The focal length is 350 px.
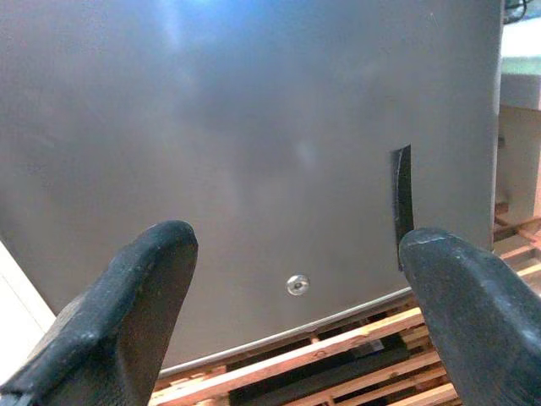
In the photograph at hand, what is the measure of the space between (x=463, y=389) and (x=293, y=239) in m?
0.226

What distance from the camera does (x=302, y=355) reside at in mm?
302

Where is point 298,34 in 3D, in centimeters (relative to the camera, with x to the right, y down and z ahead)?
(1.7, -11.2, 22.9)

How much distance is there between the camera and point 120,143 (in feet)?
0.791

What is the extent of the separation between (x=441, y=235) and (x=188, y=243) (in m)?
0.067

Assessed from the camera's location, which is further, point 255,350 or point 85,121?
point 255,350

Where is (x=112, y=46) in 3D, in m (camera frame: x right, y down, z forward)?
(-0.101, -0.098, 0.215)

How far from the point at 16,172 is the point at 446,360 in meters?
0.274

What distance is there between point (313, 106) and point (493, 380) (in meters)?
0.218

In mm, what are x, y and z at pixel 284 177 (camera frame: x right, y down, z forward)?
(9, -20, 275)

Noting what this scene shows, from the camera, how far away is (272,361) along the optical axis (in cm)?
30.2

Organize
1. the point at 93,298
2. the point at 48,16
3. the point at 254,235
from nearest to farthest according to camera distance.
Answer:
the point at 93,298 → the point at 48,16 → the point at 254,235

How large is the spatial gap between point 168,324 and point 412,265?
0.067m

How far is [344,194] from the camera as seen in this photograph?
289mm

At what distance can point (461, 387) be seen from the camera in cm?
7.7

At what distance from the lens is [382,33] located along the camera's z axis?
0.239 meters

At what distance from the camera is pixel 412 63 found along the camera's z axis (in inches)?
9.94

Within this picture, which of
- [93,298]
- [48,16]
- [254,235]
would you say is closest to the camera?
[93,298]

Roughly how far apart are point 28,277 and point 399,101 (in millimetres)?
323

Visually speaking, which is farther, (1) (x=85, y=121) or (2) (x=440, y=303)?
(1) (x=85, y=121)

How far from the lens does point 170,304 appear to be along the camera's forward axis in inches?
3.23

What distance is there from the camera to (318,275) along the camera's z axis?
1.062ft
